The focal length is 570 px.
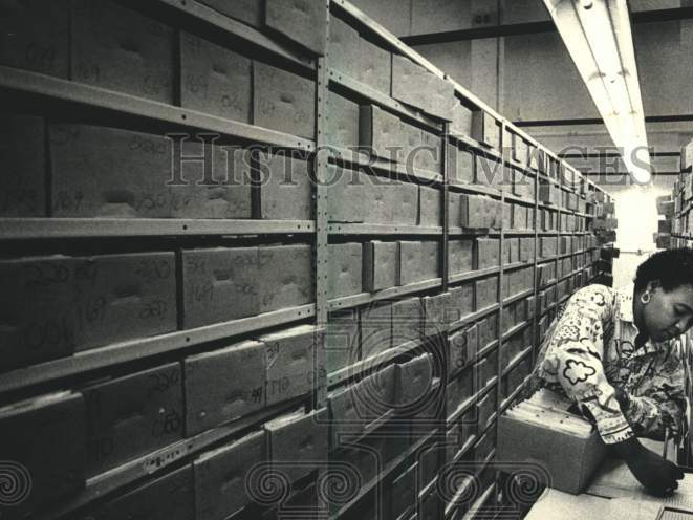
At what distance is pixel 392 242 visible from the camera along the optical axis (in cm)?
240

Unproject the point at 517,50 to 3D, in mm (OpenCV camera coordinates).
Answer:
(1646, -2002, 5397)

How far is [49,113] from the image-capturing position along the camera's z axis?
1.25 meters

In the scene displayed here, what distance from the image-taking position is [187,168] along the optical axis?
4.76 feet

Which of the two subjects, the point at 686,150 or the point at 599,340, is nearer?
the point at 599,340

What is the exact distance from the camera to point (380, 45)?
2432mm

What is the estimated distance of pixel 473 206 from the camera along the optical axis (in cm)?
330

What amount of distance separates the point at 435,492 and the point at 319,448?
1.41 m

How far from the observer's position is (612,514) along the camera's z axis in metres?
1.58

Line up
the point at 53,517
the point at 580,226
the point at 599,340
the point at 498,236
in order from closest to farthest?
the point at 53,517, the point at 599,340, the point at 498,236, the point at 580,226

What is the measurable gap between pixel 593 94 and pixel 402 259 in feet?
6.07

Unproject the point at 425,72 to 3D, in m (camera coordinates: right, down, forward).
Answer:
(0.36, -0.85, 2.60)

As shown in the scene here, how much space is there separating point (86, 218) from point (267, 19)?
0.80 metres

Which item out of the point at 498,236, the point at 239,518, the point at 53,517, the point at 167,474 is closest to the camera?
the point at 53,517

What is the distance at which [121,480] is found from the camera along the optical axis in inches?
50.3

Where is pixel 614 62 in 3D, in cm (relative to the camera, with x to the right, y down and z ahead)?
(135, -99, 279)

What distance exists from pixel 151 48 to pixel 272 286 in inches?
28.1

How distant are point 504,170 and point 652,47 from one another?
6.78 ft

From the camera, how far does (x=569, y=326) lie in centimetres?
205

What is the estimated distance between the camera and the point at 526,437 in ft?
5.91

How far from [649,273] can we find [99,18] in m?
1.84

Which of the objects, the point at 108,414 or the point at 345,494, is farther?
the point at 345,494
